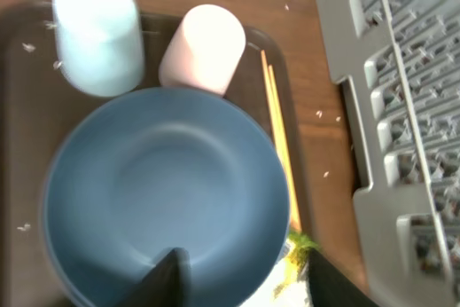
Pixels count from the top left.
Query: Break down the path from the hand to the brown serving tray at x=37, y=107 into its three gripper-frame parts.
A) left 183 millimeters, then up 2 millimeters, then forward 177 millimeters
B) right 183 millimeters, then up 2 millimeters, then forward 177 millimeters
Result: A
